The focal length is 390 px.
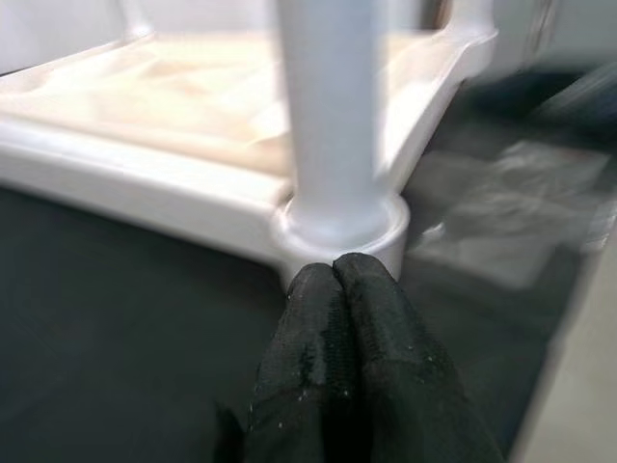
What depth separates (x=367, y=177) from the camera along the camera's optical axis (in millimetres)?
150

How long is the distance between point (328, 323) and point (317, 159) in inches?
3.34

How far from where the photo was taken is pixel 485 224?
0.25m

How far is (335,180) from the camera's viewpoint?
0.479 feet

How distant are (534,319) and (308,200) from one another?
12.7cm

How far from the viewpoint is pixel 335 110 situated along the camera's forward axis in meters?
0.13

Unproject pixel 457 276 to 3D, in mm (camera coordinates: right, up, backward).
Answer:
(79, -25, -213)

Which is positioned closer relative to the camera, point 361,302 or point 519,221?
point 361,302

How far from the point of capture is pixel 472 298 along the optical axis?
0.659ft

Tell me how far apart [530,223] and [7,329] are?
1.002 ft

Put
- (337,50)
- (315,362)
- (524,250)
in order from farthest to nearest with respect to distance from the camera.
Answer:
(524,250) → (337,50) → (315,362)

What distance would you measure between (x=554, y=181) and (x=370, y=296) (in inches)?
10.78

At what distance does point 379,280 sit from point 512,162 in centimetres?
27.9

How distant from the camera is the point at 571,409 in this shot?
0.16 metres

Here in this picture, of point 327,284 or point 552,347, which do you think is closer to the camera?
point 327,284

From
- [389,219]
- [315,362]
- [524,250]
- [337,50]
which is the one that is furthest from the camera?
[524,250]

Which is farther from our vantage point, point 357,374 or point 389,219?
point 389,219

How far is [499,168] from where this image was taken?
30.3 cm

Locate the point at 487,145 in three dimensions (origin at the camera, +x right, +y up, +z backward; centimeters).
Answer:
(14.8, 7.2, -33.2)

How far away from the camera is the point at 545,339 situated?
182 millimetres

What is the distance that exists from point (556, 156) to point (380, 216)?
0.23 m

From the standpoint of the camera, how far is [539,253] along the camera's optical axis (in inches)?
8.89

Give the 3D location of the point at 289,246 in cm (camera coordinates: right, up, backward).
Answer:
(-0.9, -0.7, -16.3)
